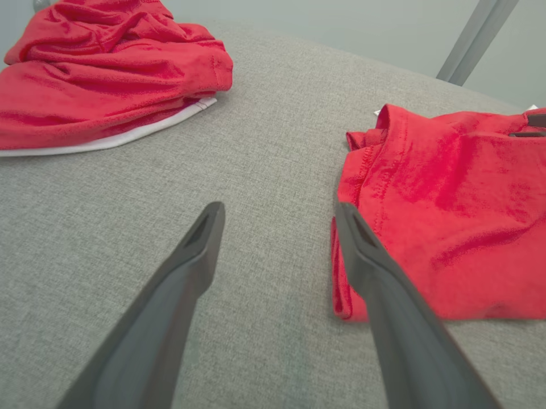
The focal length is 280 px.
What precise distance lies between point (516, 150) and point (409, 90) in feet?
0.564

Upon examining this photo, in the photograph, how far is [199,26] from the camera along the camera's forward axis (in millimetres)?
242

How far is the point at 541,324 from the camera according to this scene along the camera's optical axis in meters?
0.157

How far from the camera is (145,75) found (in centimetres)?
19.4

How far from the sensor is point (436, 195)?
0.189 meters

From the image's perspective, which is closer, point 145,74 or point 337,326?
point 337,326

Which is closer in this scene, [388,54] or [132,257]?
[132,257]

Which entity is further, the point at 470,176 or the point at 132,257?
the point at 470,176

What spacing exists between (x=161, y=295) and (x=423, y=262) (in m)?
0.140

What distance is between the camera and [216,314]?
5.62 inches

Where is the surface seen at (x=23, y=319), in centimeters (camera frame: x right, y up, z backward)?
(-12.3, -5.7, -13.2)

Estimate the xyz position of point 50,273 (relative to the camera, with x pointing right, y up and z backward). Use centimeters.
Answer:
(-11.7, -3.7, -14.4)

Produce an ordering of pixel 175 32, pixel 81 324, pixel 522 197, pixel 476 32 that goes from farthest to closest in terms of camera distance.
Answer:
pixel 476 32
pixel 175 32
pixel 522 197
pixel 81 324

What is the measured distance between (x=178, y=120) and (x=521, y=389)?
0.886 ft

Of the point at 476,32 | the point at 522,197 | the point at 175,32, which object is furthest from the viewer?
the point at 476,32

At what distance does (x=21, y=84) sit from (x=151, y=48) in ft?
0.301

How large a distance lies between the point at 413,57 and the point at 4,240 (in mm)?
789

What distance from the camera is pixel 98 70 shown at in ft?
0.609

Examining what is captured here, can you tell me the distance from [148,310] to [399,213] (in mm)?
159

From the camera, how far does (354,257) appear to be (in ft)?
0.279

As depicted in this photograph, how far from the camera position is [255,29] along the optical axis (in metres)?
0.382

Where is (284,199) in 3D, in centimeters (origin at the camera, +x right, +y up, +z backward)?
(0.8, 0.4, -18.5)

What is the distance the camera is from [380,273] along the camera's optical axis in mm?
76
